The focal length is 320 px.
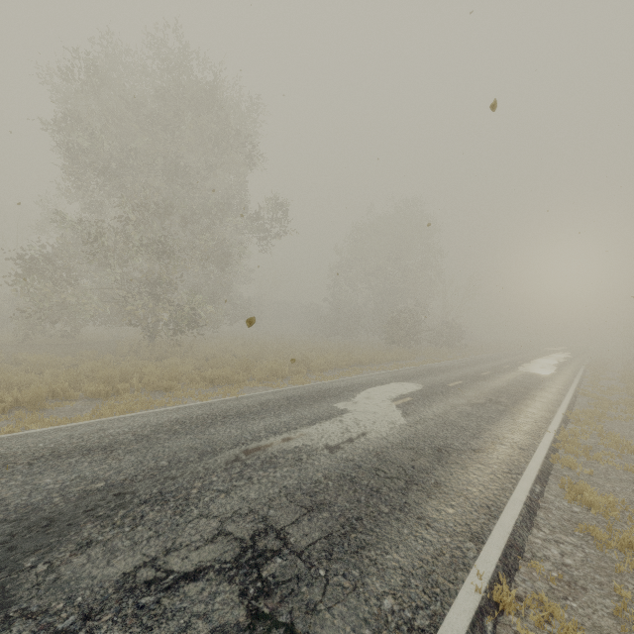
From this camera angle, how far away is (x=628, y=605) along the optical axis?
3.21m

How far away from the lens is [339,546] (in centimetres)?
346

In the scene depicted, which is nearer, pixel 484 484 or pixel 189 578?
pixel 189 578

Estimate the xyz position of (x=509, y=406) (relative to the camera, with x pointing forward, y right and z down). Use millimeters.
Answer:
(10242, 6225, 2897)

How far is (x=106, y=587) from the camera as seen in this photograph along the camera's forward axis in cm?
272

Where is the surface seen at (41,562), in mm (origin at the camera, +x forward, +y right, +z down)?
(2926, -2546, 2263)

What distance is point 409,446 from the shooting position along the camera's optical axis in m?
6.32

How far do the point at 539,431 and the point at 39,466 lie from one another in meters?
10.4

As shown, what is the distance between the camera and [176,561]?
3059mm

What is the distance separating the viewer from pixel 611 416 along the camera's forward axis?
10766 mm

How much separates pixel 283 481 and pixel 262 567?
1.54 metres

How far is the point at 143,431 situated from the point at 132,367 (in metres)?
8.44

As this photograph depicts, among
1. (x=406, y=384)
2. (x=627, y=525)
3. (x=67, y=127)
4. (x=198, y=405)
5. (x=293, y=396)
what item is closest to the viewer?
(x=627, y=525)

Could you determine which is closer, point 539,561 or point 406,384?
point 539,561

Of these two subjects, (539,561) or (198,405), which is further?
(198,405)

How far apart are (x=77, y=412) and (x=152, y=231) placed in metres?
11.5

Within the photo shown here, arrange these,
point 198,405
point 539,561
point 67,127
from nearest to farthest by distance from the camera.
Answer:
point 539,561 → point 198,405 → point 67,127

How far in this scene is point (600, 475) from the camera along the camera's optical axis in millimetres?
6184

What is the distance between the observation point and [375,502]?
170 inches

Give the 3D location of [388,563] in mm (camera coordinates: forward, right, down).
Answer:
(3293, 746, 2557)

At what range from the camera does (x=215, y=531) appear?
3500 millimetres

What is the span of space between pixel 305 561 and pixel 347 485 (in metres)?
1.56
